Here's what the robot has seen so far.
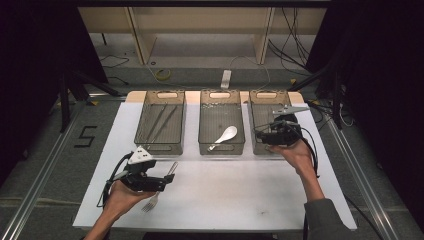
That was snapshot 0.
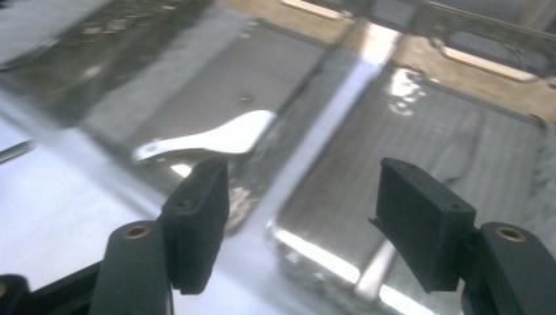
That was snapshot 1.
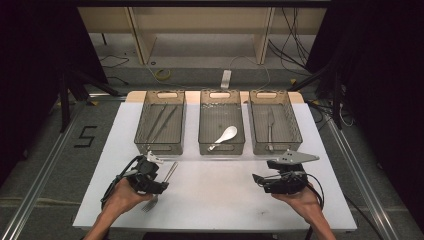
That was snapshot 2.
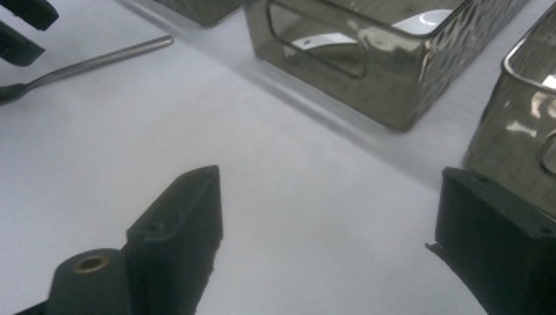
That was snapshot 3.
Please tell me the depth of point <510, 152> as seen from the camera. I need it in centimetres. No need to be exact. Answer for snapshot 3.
18 cm
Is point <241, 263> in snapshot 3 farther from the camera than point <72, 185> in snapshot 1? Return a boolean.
false
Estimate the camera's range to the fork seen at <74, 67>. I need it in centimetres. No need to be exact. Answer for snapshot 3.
32 cm
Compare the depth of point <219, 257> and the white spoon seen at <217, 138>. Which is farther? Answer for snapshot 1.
the white spoon seen at <217, 138>
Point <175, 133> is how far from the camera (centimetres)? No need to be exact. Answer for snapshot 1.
28 cm
